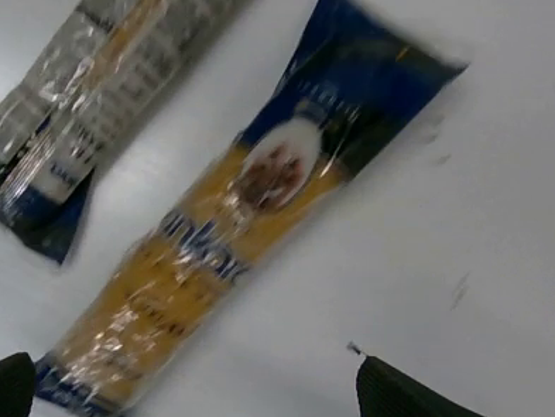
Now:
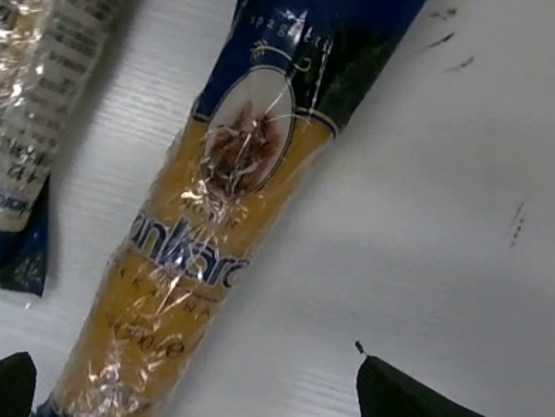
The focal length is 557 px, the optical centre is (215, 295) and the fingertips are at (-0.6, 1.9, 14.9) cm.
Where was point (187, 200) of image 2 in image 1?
[219, 206]
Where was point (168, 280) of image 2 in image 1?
[188, 268]
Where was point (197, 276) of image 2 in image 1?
[212, 269]
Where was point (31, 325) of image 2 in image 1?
[42, 292]
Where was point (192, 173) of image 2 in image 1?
[228, 185]
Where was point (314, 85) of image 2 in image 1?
[338, 141]
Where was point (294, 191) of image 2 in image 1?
[302, 220]
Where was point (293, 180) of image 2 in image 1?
[305, 210]
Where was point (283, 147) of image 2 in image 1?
[303, 182]
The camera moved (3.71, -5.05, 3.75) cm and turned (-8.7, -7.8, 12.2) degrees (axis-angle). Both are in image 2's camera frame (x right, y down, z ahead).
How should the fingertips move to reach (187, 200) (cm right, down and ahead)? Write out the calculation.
Match in image 1: (219, 206)
Lens distortion: small
Corrected for the turn = (219, 206) rotated by (8.7, 7.8, -12.2) degrees = (267, 109)
Disparity in y = 109 − 200 = -91 px
Pixels from centre = 109 − 295 = -186 px
Depth = (focal length × move down − pixels from centre × move ahead) / disparity = (557 × (-5.05) − (-186) × 3.75) / (-91) = (-2812.85 − (-697.5)) / (-91) = -2115.35 / (-91) = 23.2 cm
Right of the camera = (x − centre x) × depth / focal length = (187 − 215) × 23.2 / 557 = -1.2 cm
Down from the camera = (y − centre y) × depth / focal length = (200 − 295) × 23.2 / 557 = -4.0 cm
Offset = (right, down, depth) − fingertips = (-1.2, -4.0, 23.2) − (-0.6, 1.9, 14.9) = (-0.6, -5.9, 8.3) cm
Between the fingers? no
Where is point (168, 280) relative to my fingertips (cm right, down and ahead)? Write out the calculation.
Match in image 1: (188, 268)
Lens distortion: small
Corrected for the turn = (188, 268) rotated by (8.7, 7.8, -12.2) degrees = (249, 181)
Disparity in y = 181 − 280 = -99 px
Pixels from centre = 181 − 295 = -114 px
Depth = (focal length × move down − pixels from centre × move ahead) / disparity = (557 × (-5.05) − (-114) × 3.75) / (-99) = (-2812.85 − (-427.5)) / (-99) = -2385.35 / (-99) = 24.1 cm
Right of the camera = (x − centre x) × depth / focal length = (168 − 215) × 24.1 / 557 = -2.0 cm
Down from the camera = (y − centre y) × depth / focal length = (280 − 295) × 24.1 / 557 = -0.6 cm
Offset = (right, down, depth) − fingertips = (-2.0, -0.6, 24.1) − (-0.6, 1.9, 14.9) = (-1.4, -2.5, 9.2) cm
Between the fingers? no
